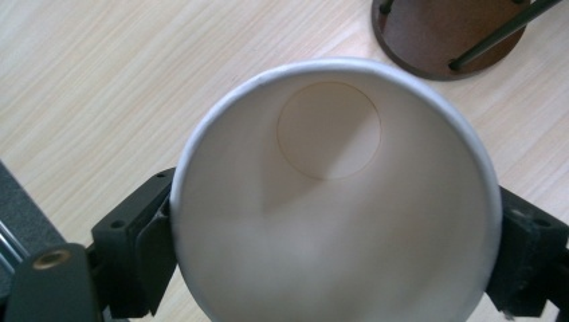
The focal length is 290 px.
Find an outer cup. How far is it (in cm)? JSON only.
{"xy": [337, 211], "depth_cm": 12.2}
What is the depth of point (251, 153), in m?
0.11
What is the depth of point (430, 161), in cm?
8.4
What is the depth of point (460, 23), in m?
0.21
